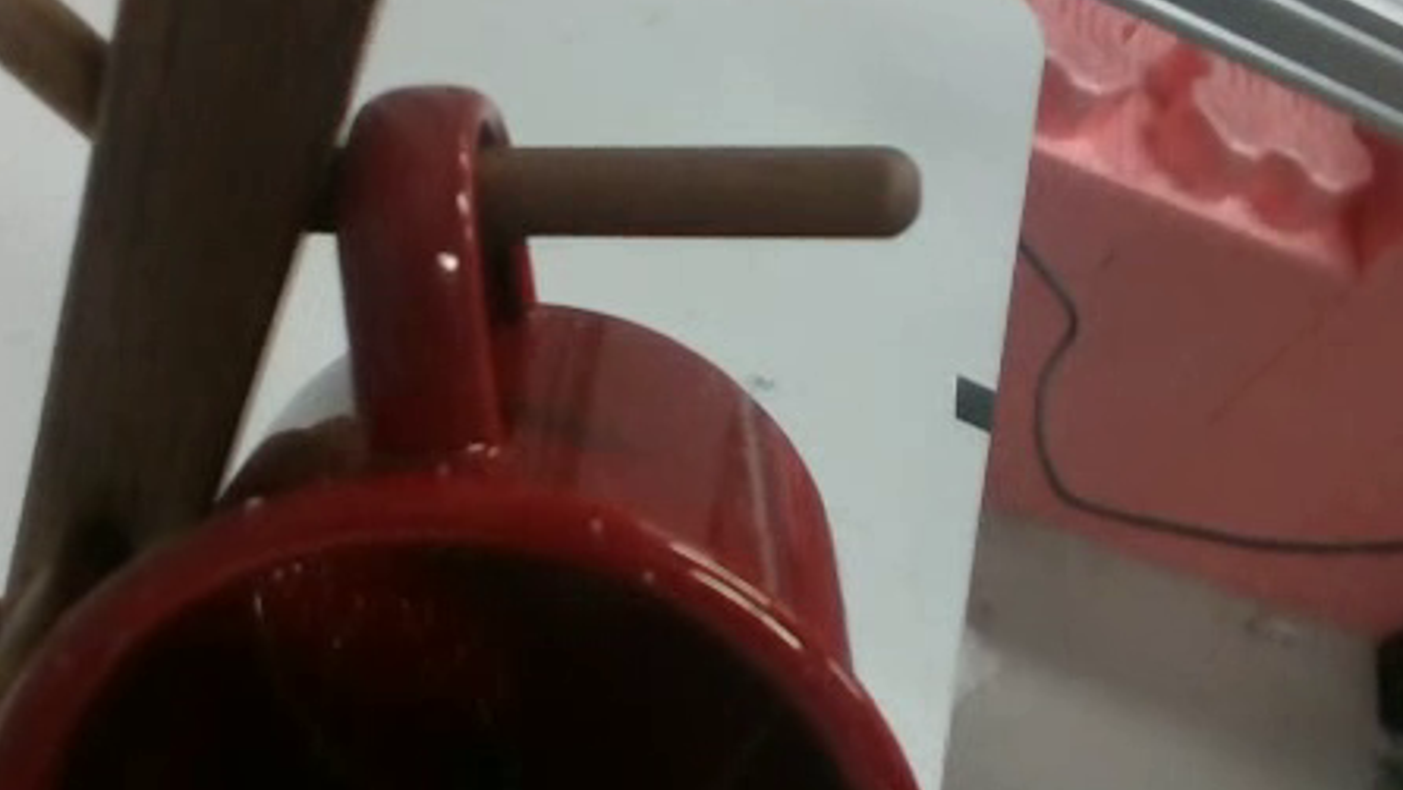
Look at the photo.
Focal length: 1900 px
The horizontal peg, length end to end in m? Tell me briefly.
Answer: A ruler laid along the horizontal peg would read about 0.04 metres.
